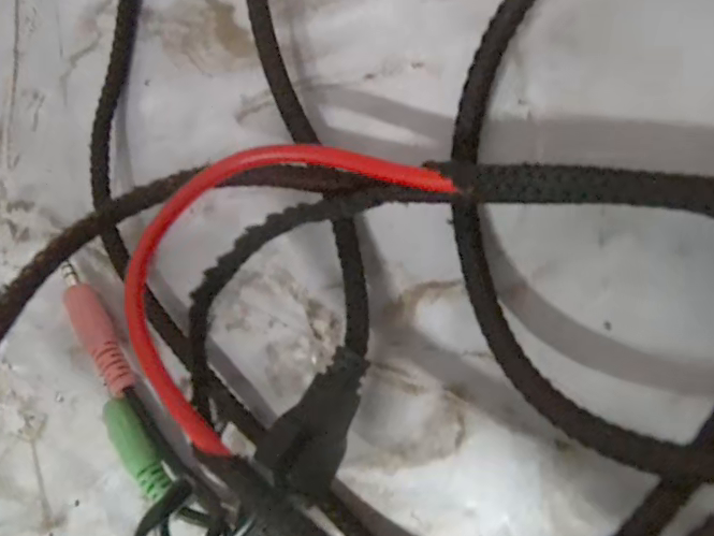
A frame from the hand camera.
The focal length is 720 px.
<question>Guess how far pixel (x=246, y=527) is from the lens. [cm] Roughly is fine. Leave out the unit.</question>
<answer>16</answer>
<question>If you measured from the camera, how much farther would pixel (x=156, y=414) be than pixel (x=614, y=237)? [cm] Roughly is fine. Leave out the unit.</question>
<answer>8</answer>
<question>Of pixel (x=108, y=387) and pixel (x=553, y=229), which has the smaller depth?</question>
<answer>pixel (x=553, y=229)</answer>
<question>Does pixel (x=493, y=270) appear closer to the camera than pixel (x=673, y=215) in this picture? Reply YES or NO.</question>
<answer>NO</answer>
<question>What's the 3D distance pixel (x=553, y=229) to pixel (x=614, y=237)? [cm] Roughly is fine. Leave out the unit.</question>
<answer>1</answer>
